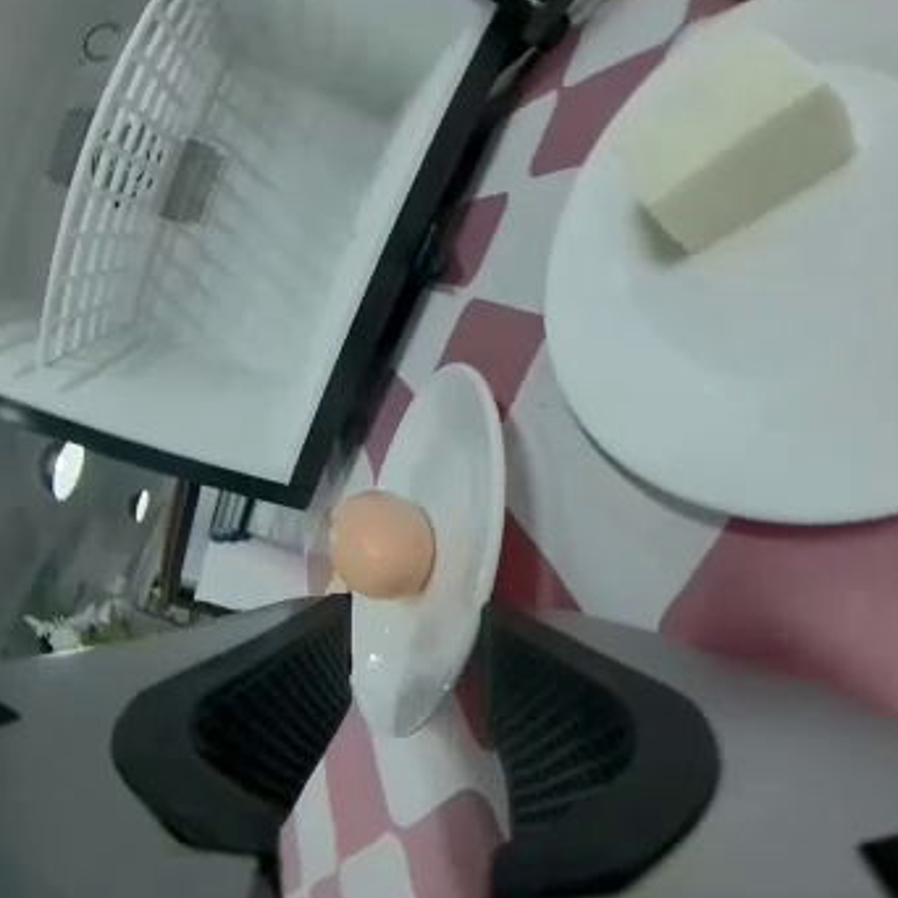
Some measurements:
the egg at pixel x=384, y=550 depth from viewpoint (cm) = 15.0
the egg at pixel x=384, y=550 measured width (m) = 0.041
